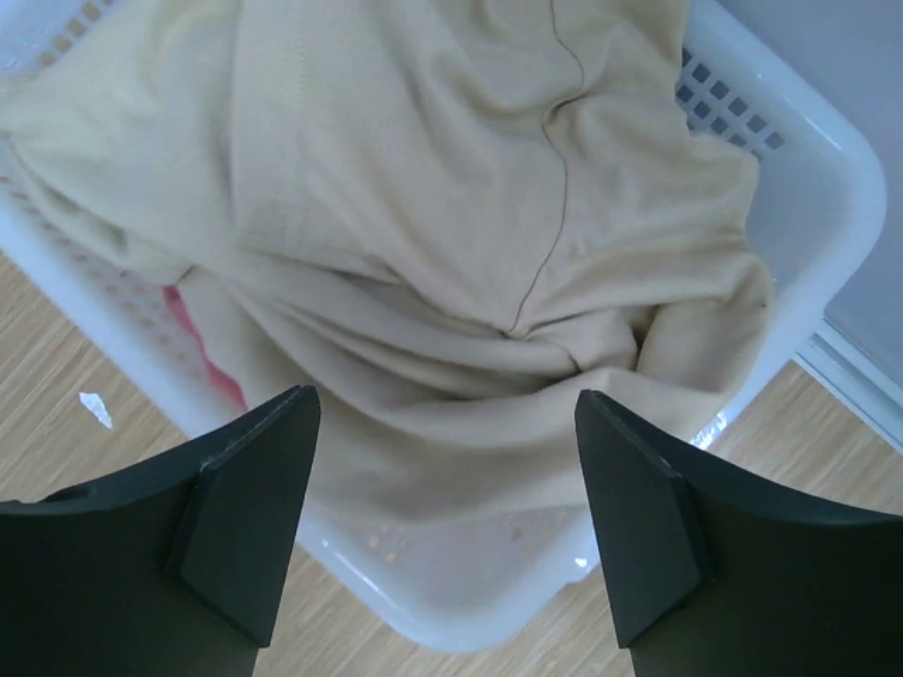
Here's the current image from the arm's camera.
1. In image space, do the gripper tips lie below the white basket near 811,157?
yes
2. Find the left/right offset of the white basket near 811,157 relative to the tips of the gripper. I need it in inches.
right by 5.7 inches
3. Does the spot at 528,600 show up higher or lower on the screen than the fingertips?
lower
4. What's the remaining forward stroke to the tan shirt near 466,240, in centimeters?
6.6 centimeters
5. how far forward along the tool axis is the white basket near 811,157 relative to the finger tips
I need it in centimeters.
11.3 centimeters
